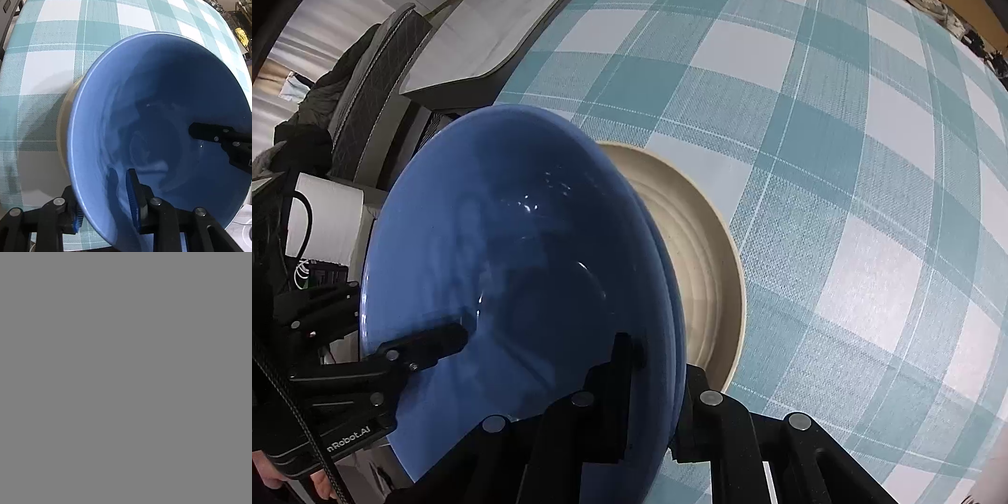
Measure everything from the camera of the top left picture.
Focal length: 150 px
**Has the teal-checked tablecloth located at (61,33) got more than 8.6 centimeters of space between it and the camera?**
Yes.

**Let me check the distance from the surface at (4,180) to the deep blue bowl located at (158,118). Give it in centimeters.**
The estimated distance from the deep blue bowl located at (158,118) to the surface at (4,180) is 20.7 centimeters.

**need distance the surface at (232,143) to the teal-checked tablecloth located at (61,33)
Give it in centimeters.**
The distance from the surface at (232,143) to the teal-checked tablecloth located at (61,33) is 26.8 centimeters.

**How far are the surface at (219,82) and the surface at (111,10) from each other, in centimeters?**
The estimated distance from the surface at (111,10) to the surface at (219,82) is 24.4 centimeters.

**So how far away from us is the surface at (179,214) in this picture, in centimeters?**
The depth of the surface at (179,214) is 6.5 centimeters.

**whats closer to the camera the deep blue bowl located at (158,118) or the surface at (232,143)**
Weighing the deep blue bowl located at (158,118) against the surface at (232,143) for camera distance, the nearer is the surface at (232,143).

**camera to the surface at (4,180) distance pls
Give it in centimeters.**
The camera's distance to the surface at (4,180) comes out to 13.8 centimeters.

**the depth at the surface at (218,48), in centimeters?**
The camera is separated from the surface at (218,48) by 32.8 centimeters.

